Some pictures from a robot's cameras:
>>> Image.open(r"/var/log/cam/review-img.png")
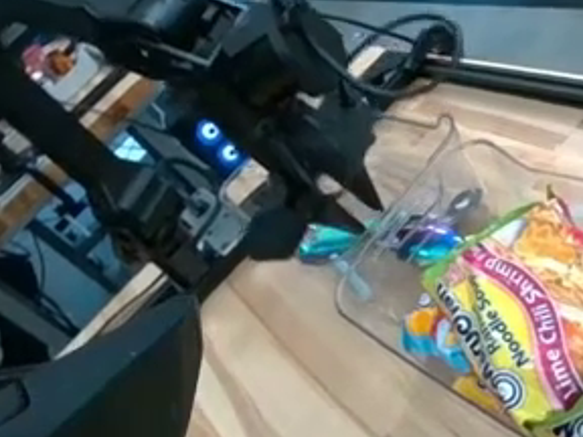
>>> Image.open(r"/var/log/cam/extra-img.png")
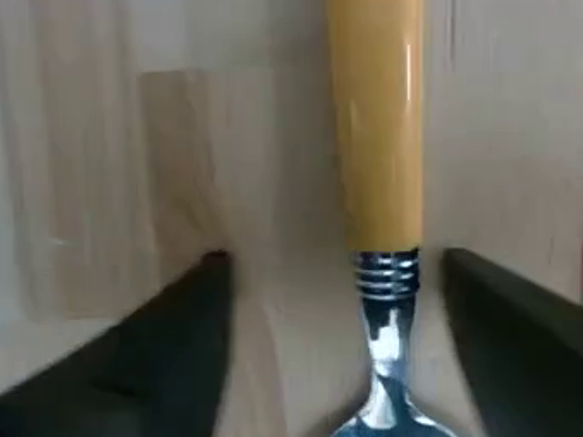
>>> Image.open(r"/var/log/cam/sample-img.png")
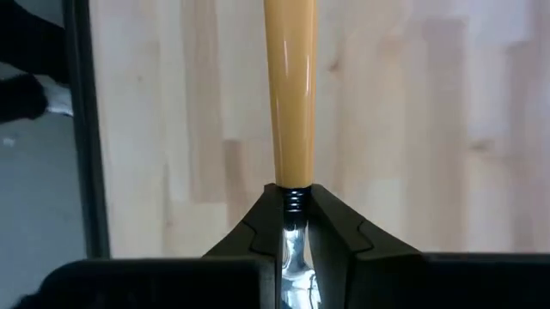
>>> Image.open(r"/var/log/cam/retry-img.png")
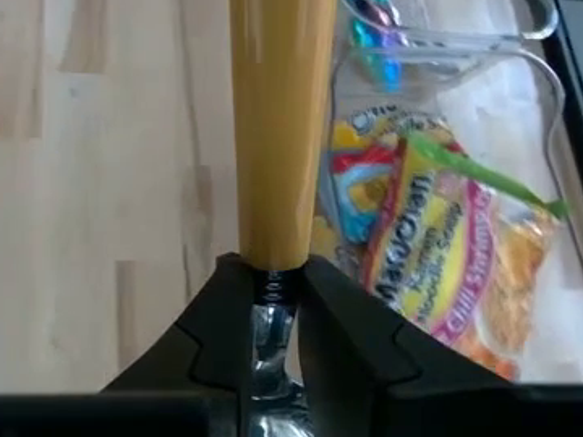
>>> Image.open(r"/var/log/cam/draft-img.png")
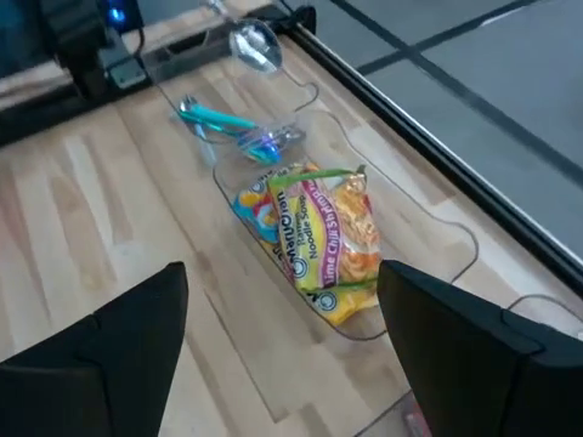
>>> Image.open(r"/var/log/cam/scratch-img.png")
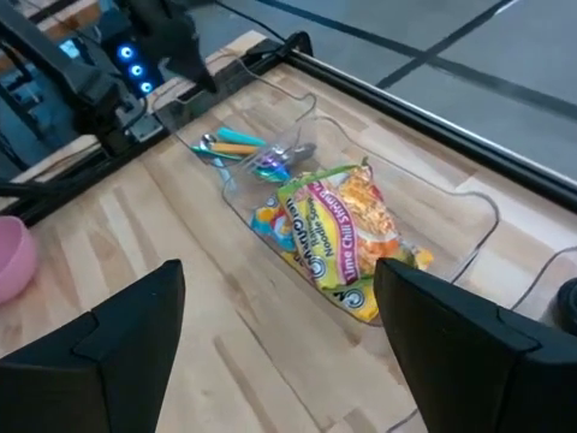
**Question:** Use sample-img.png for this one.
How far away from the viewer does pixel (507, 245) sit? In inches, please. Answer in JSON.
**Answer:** {"value_in": 7.8}

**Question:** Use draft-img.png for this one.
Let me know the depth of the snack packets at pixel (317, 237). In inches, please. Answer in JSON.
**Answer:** {"value_in": 16.1}

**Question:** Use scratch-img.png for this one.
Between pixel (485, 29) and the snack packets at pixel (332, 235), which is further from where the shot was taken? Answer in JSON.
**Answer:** {"value": "pixel (485, 29)"}

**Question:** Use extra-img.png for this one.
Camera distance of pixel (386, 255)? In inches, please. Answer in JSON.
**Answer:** {"value_in": 3.7}

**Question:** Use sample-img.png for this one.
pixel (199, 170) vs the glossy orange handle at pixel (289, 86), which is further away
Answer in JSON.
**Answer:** {"value": "pixel (199, 170)"}

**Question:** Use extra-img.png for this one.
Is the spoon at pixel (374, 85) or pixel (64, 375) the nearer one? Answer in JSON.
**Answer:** {"value": "pixel (64, 375)"}

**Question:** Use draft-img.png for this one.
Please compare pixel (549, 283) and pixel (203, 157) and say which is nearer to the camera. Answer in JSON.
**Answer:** {"value": "pixel (549, 283)"}

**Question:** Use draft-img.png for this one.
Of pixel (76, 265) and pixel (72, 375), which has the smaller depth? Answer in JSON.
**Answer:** {"value": "pixel (72, 375)"}

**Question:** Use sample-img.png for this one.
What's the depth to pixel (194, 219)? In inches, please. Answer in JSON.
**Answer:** {"value_in": 8.3}

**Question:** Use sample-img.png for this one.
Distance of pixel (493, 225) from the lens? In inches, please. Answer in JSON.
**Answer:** {"value_in": 7.8}

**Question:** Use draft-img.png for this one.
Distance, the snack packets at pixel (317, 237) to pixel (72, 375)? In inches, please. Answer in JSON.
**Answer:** {"value_in": 14.3}

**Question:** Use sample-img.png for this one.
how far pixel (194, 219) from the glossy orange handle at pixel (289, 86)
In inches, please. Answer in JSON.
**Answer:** {"value_in": 6.1}

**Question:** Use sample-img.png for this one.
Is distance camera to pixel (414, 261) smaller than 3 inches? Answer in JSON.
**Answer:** {"value": true}

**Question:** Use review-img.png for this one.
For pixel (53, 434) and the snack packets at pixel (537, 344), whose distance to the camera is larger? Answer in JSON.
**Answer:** {"value": "snack packets at pixel (537, 344)"}

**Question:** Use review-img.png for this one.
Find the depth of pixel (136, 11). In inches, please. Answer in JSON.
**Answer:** {"value_in": 19.3}

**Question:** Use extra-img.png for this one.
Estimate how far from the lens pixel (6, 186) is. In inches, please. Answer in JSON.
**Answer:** {"value_in": 3.9}

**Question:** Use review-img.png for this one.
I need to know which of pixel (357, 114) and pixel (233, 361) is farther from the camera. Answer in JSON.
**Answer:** {"value": "pixel (233, 361)"}

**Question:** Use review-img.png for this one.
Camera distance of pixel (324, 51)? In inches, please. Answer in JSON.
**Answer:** {"value_in": 19.0}

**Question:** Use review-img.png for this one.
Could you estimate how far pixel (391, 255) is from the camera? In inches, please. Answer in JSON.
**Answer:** {"value_in": 24.7}

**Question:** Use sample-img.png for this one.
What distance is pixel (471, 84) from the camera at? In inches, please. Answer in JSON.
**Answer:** {"value_in": 7.6}

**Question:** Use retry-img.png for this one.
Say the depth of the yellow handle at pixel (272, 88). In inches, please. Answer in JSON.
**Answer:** {"value_in": 3.2}

